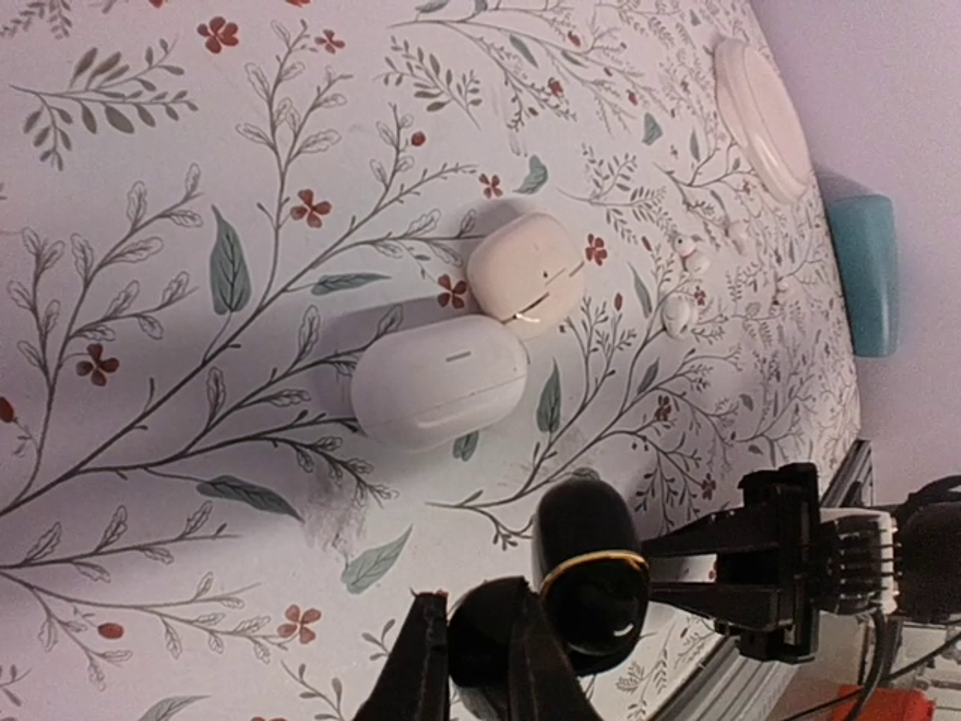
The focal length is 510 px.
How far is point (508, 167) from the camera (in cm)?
22.2
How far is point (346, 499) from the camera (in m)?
0.162
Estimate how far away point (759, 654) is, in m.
0.203
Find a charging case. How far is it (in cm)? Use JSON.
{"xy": [431, 383], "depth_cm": 15.9}
